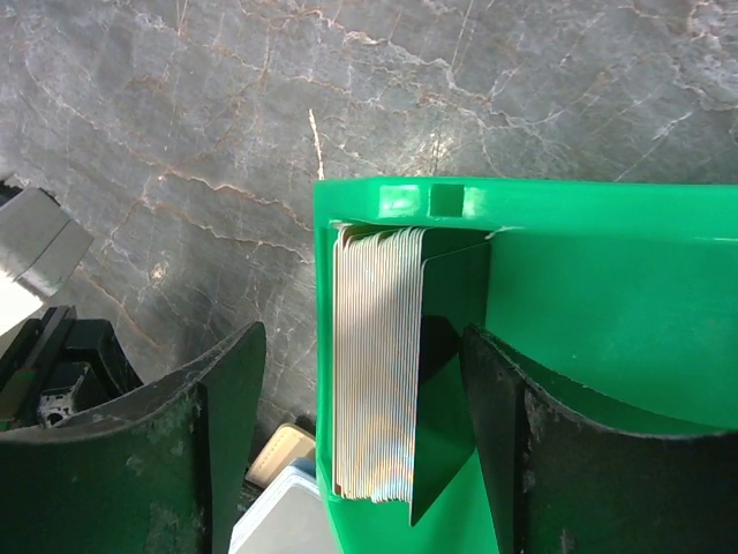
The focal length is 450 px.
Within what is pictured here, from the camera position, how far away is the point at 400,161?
175mm

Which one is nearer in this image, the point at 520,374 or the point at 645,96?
the point at 520,374

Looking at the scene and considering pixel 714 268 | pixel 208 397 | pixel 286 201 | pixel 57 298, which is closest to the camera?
pixel 208 397

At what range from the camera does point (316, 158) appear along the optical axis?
7.40 inches

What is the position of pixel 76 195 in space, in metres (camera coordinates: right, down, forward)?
(-0.158, -0.045, 0.244)

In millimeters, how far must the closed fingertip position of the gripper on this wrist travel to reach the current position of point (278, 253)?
72

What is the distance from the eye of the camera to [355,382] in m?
0.128

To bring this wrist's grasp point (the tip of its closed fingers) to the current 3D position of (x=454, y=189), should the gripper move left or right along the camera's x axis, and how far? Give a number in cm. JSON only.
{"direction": "right", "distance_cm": 2.0}

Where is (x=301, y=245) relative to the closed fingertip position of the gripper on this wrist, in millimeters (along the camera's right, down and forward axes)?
(-27, -32, 49)

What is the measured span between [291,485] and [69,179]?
199 mm

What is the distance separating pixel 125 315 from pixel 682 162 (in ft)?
0.862

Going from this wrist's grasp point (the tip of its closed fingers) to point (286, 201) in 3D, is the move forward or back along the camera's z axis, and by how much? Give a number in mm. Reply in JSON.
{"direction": "forward", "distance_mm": 48}

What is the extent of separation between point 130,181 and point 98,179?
2.3cm

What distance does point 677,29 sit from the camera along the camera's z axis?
0.448 feet

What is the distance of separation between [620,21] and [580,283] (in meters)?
0.085

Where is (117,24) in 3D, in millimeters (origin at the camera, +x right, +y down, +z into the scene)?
(-119, -121, 213)

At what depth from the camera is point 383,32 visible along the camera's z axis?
16.8 cm

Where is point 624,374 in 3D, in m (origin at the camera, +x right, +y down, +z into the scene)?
(0.091, 0.034, 0.158)

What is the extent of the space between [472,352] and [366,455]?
0.140ft

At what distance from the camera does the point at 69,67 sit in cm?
22.8

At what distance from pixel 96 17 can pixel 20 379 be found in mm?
174

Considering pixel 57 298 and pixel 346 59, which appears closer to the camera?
pixel 346 59

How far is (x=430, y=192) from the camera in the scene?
0.094 metres

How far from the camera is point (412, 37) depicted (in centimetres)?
16.5

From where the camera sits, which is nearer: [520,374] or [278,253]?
[520,374]

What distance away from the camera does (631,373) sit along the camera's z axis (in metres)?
0.157

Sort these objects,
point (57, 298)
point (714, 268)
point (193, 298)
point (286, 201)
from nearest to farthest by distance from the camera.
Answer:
1. point (714, 268)
2. point (286, 201)
3. point (193, 298)
4. point (57, 298)
